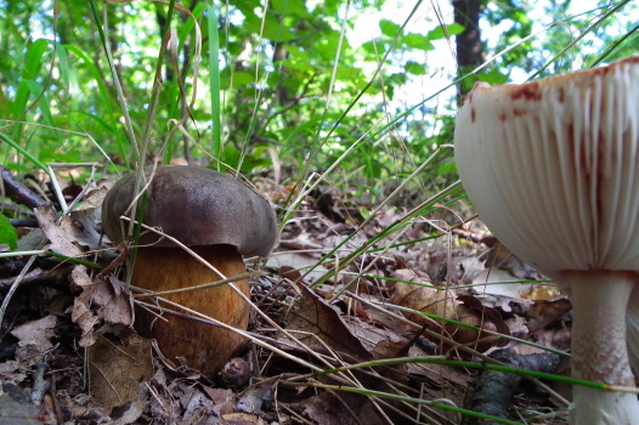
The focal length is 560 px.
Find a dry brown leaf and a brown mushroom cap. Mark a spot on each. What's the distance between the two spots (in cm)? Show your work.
Dry brown leaf: at (442, 310), depth: about 29.5 cm
Brown mushroom cap: at (196, 210), depth: about 23.0 cm
Difference in the image plane: about 12.7 cm
Depth difference = 29.5 - 23.0 = 6.5 cm
Straight-line distance = sqrt(difference in the image plane^2 + depth difference^2) = sqrt(12.7^2 + 6.5^2) = 14.3 cm
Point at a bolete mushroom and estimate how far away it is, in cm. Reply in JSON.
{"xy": [173, 267], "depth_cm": 25.0}
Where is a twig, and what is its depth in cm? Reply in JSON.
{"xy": [0, 324], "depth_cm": 21.6}
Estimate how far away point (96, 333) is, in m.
0.226
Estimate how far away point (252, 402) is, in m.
0.228
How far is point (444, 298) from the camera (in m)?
0.297
